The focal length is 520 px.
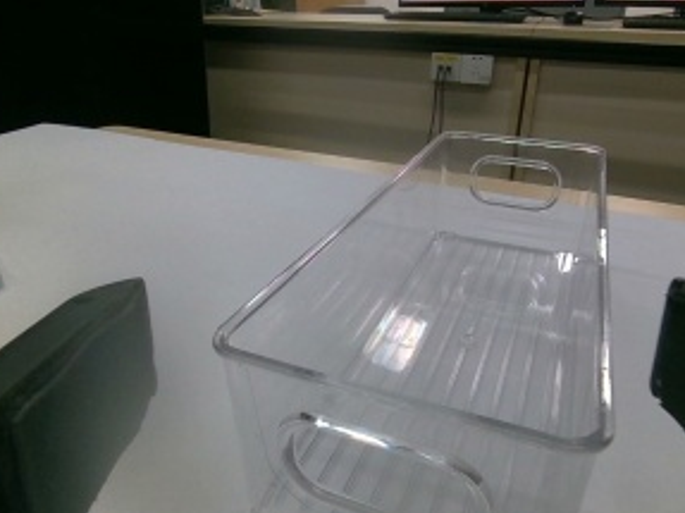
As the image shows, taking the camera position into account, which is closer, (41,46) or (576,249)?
(576,249)

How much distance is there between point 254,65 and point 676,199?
130.4 cm

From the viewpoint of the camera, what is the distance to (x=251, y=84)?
5.572 ft

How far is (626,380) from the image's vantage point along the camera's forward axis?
9.10 inches

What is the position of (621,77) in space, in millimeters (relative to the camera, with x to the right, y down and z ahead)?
(719, -460, 1312)

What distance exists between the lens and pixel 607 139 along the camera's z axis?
138.6cm

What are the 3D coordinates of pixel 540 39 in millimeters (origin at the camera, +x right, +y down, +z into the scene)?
(419, -459, 1086)

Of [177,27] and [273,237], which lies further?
[177,27]

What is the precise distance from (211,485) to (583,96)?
1.456 metres

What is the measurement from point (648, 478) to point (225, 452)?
157 millimetres

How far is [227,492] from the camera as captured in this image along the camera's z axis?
183 millimetres

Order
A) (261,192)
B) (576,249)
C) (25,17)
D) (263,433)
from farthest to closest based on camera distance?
(25,17) → (261,192) → (576,249) → (263,433)

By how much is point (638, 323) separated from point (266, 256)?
0.222 m

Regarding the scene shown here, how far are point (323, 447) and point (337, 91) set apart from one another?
151.8 centimetres

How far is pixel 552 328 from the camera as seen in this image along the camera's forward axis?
10.53 inches

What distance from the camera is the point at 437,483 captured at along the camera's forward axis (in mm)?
172

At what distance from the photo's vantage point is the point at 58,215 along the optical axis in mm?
406

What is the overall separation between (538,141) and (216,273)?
0.215m

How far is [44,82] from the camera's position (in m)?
1.014

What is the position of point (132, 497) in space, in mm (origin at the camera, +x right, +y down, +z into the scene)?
(-74, 85, 182)

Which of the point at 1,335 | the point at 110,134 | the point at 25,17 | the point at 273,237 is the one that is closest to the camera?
the point at 1,335

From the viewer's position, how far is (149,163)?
522mm

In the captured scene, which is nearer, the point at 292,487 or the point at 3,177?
the point at 292,487
